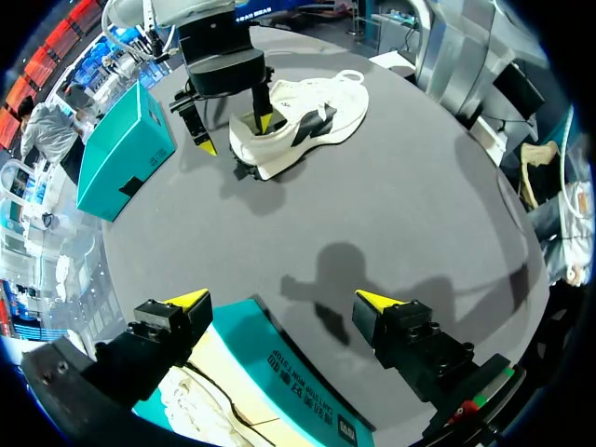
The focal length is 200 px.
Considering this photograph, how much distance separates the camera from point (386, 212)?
0.295 meters

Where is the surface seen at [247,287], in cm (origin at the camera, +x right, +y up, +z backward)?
(-7.2, -10.3, -30.0)

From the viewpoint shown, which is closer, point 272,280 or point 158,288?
point 272,280

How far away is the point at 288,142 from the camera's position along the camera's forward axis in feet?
0.933

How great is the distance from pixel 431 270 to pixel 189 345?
33.5 cm

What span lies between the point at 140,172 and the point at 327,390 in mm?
605

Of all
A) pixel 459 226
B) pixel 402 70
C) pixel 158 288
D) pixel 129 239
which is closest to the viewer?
pixel 459 226

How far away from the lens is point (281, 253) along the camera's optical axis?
0.306 m

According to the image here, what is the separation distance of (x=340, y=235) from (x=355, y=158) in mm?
142

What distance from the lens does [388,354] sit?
0.065 meters

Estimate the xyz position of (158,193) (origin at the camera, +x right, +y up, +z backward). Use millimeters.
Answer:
(-314, 70, -385)

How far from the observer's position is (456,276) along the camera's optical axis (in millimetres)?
244

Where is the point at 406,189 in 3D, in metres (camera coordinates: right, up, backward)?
(0.199, 0.058, -0.299)

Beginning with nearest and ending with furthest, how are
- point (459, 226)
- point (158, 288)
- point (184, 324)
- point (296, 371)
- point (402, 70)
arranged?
point (184, 324)
point (296, 371)
point (459, 226)
point (158, 288)
point (402, 70)

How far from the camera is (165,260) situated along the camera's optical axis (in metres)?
0.337

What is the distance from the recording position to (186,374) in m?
0.228

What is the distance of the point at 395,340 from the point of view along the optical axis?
0.207 ft

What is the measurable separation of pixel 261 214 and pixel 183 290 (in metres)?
0.206

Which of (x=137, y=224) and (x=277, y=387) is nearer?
(x=277, y=387)

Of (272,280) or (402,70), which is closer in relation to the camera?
(272,280)

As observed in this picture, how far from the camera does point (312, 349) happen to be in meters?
0.258

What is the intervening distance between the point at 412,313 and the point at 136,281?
19.75 inches

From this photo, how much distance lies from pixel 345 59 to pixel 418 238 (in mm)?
535
